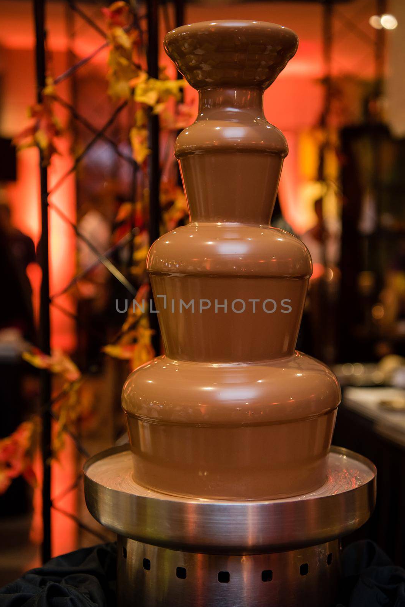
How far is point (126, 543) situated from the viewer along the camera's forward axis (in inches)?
36.4

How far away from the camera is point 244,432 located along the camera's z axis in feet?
2.67

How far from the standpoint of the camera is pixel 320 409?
86cm

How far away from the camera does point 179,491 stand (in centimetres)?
85

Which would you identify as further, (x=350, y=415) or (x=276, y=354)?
(x=350, y=415)

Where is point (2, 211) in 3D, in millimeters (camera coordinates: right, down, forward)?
(-1532, -703, 5293)

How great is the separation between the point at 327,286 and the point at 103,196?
57.3 inches

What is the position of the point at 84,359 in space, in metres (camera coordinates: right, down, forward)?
(-0.79, 0.38, 4.66)

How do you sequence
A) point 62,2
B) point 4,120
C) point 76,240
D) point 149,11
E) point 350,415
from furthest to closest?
point 4,120
point 62,2
point 76,240
point 350,415
point 149,11

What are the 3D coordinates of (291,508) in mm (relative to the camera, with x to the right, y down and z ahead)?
(102, 233, 787)

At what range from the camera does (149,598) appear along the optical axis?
87cm

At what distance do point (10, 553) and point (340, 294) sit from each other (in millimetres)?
3013

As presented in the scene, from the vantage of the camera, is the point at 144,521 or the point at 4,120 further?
the point at 4,120

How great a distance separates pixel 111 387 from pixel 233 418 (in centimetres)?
332

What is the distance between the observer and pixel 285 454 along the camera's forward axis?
833mm

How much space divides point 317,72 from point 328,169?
1624 millimetres

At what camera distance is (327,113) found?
379cm

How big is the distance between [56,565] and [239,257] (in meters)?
0.57

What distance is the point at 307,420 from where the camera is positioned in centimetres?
85

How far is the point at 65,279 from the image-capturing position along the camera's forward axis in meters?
7.63

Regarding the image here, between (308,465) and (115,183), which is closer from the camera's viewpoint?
(308,465)

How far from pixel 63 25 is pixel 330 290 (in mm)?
3159

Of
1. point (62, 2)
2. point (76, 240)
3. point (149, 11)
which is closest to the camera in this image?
point (149, 11)
